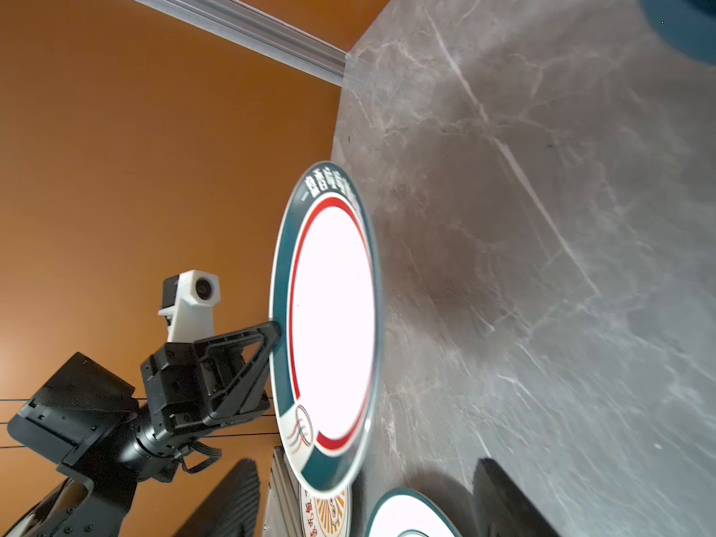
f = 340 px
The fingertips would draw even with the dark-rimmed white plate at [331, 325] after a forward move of 11.4 centimetres.
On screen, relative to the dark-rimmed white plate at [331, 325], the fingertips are lower.
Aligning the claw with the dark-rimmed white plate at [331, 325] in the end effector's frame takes 1.8 centimetres to the left and 2.8 centimetres down.
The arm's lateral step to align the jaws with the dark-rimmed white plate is 1.8 centimetres to the left.
